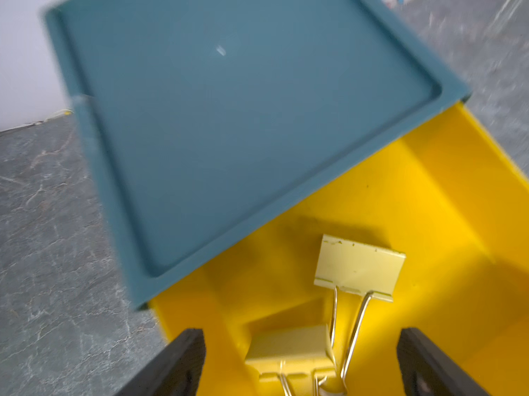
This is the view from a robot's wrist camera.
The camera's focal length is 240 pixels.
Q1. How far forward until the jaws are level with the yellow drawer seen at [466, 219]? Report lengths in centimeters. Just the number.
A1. 8.1

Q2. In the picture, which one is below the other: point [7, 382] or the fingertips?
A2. point [7, 382]

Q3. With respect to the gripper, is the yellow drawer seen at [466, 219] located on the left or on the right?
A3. right

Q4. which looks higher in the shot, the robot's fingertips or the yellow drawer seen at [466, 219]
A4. the yellow drawer seen at [466, 219]

